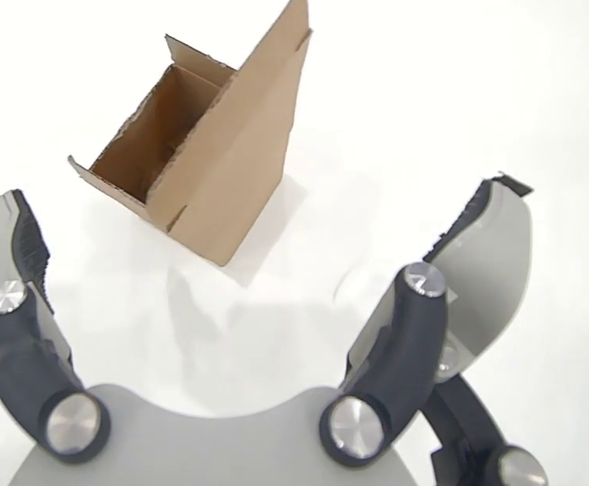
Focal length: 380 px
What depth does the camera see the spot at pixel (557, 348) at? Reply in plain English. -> From where the picture was taken, the spot at pixel (557, 348) is about 267 millimeters away.
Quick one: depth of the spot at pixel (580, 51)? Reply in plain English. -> By my estimate, the spot at pixel (580, 51) is 293 millimeters from the camera.
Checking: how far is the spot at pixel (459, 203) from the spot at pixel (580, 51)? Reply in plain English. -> The distance from the spot at pixel (459, 203) to the spot at pixel (580, 51) is 167 millimeters.
